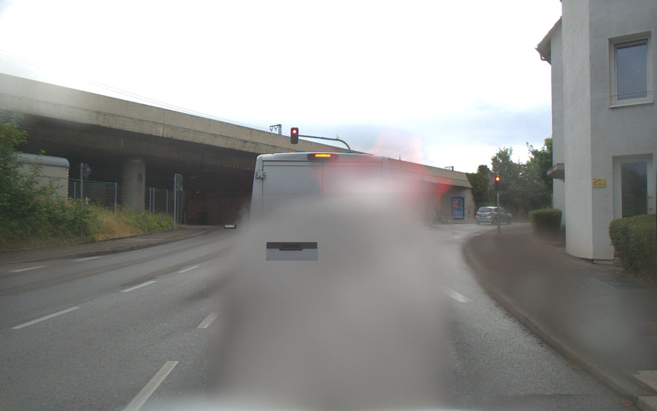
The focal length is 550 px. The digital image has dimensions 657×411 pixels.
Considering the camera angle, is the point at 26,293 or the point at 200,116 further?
the point at 200,116

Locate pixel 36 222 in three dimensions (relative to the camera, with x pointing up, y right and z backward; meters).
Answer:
(-0.65, -10.17, -18.89)

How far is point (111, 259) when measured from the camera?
16.8 meters

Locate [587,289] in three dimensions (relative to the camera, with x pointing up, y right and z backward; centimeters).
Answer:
(-138, 420, -916)

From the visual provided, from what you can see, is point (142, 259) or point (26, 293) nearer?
point (26, 293)

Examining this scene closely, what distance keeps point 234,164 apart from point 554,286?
3648cm

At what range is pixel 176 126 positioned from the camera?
36.5 metres

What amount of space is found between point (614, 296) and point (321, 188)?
4730 millimetres

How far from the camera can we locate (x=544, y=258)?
47.4 feet

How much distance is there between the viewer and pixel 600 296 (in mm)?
8466

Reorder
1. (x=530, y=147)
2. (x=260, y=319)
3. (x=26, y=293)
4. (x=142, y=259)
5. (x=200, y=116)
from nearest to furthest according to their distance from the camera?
(x=260, y=319) → (x=26, y=293) → (x=142, y=259) → (x=530, y=147) → (x=200, y=116)

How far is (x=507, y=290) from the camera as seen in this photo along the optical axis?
9.33 metres

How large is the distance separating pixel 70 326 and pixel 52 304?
1.93 m

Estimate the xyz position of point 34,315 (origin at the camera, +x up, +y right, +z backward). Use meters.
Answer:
(-1.52, -4.22, -7.77)

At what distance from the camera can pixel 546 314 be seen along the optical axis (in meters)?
7.37

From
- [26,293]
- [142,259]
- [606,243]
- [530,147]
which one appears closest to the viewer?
[26,293]

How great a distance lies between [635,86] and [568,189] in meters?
3.60

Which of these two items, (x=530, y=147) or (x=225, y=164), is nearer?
(x=530, y=147)

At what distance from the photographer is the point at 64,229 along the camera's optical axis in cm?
1979

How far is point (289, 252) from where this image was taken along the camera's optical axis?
25.3 ft

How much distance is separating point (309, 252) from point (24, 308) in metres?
4.55

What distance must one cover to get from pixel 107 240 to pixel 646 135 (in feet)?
63.3

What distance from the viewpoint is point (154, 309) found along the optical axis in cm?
827
